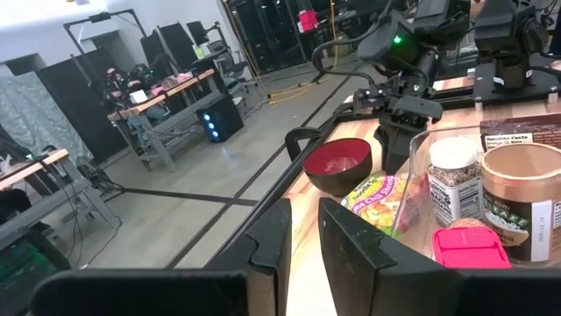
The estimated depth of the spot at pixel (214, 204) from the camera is 97.1 inches.
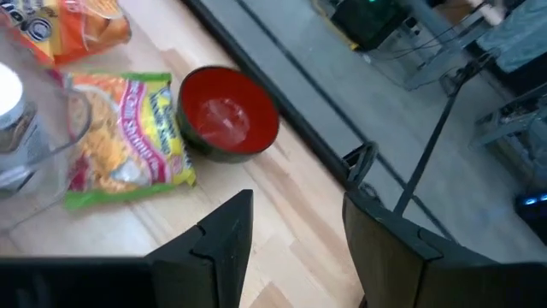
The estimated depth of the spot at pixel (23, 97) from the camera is 6.7 inches.
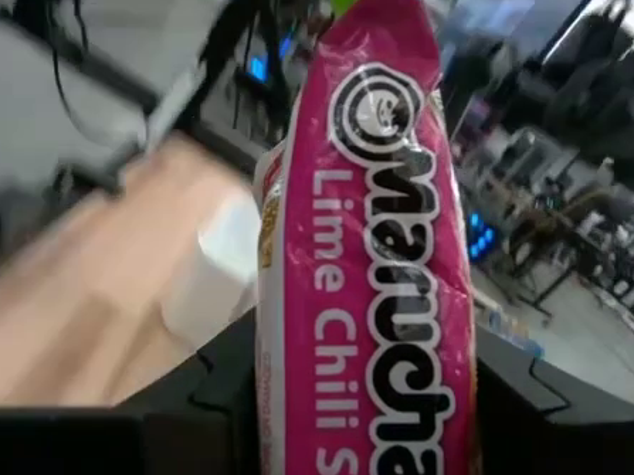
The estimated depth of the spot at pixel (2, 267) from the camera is 12.5 inches.
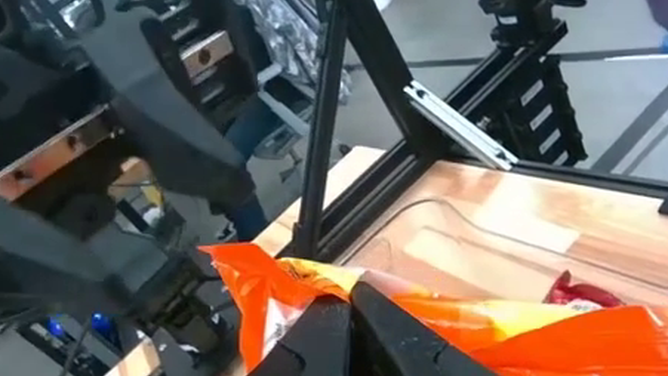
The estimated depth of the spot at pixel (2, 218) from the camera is 4.3 inches.
